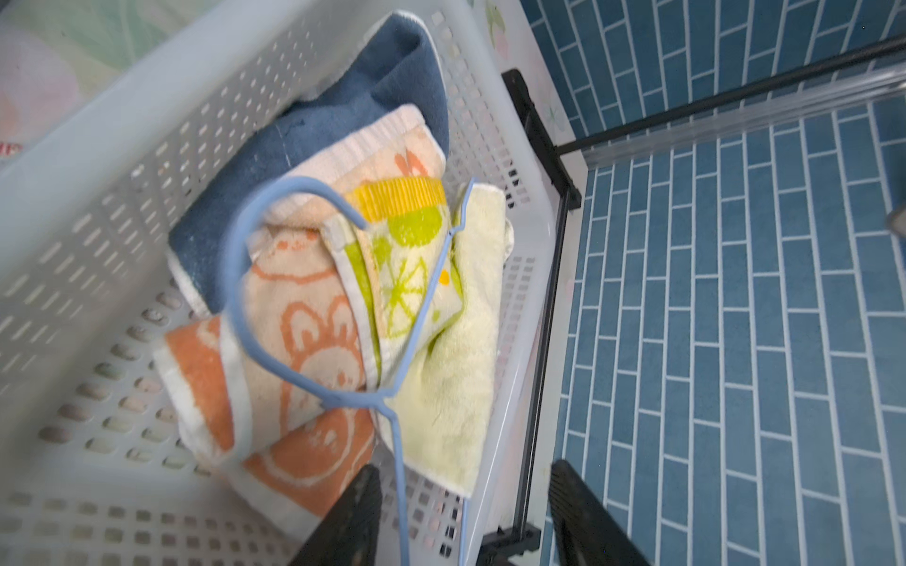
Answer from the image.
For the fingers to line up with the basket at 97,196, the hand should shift 0.108 metres left.
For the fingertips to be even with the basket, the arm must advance 0.033 metres.
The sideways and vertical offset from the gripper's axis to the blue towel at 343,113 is 0.078 metres left and 0.093 metres up.
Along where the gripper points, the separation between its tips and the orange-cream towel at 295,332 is 0.065 metres.
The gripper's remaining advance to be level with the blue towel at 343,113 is 0.174 metres.
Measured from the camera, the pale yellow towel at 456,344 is 0.239 metres away.
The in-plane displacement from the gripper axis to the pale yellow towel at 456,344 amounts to 0.002 metres left and 0.051 metres down.
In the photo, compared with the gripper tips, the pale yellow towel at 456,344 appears higher.
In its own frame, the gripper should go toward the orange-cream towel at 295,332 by 0.079 metres left and 0.005 metres up.
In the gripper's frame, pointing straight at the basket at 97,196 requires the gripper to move up.
